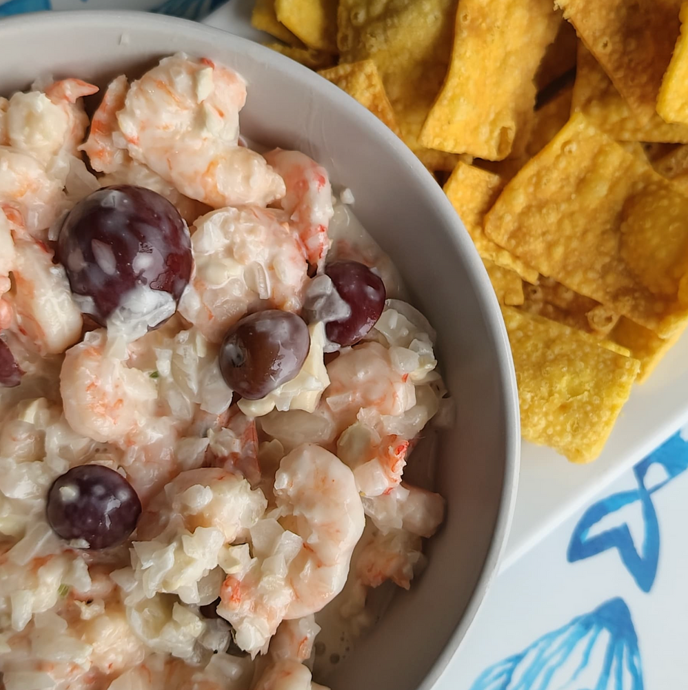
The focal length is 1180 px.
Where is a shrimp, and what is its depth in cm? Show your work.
Location: (298, 547)
Endpoints: (248, 651), (339, 460)
Apparent size = √((339 - 248)² + (651 - 460)²) = 212 px
Actual size ≈ 3.9 cm
Distance from the camera = focal length × actual size / apparent size = 1180 × 3.9 / 212 = 21.7 cm
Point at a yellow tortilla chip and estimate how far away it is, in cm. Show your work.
Location: (567, 384)
Endpoints: (509, 307), (601, 449)
Apparent size = √((601 - 509)² + (449 - 307)²) = 169 px
Actual size ≈ 3.8 cm
Distance from the camera = focal length × actual size / apparent size = 1180 × 3.8 / 169 = 26.5 cm
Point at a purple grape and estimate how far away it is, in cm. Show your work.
Location: (123, 248)
Endpoints: (63, 264), (188, 231)
Apparent size = √((188 - 63)² + (264 - 231)²) = 129 px
Actual size ≈ 2.3 cm
Distance from the camera = focal length × actual size / apparent size = 1180 × 2.3 / 129 = 21.0 cm
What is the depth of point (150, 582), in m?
0.211
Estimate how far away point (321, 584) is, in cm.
22.0
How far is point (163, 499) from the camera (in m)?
0.220
